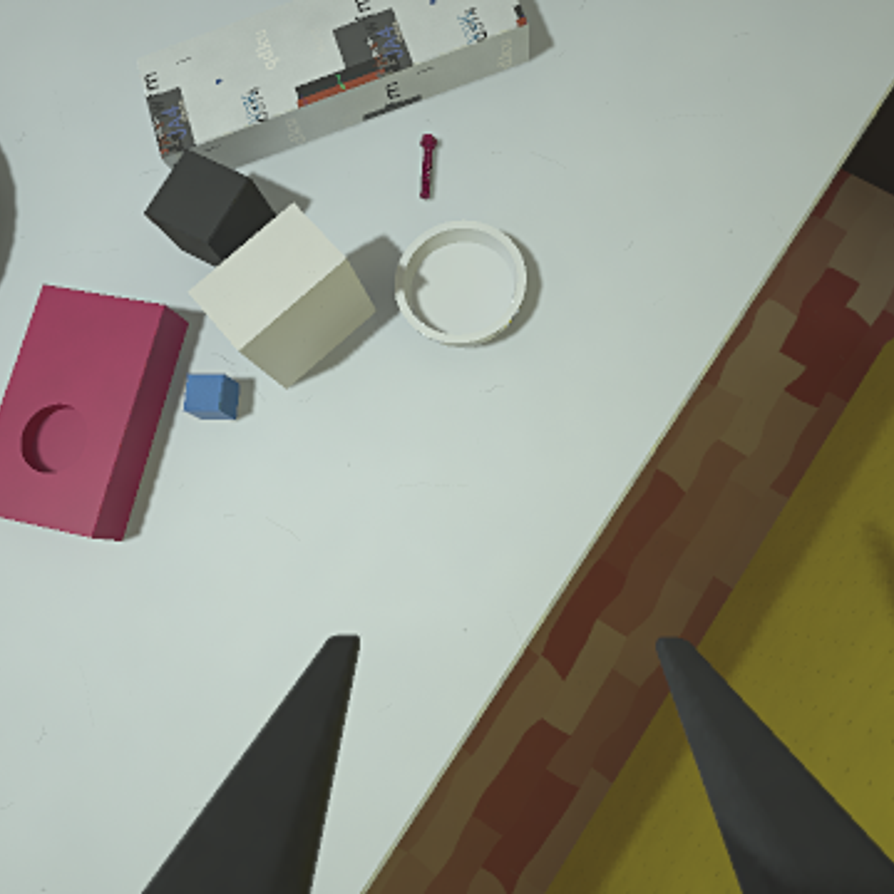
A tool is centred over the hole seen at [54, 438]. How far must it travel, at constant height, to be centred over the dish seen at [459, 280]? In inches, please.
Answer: Approx. 8.1 inches
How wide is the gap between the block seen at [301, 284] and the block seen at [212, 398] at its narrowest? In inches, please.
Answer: Approx. 0.6 inches
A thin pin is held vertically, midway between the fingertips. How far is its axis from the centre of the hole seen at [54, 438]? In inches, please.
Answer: Approx. 9.2 inches
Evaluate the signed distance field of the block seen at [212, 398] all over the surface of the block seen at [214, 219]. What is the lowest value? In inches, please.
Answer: Approx. 2.2 inches
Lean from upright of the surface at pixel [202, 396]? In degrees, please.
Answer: Approx. 89°
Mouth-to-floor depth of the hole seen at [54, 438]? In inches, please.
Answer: Approx. 0.3 inches
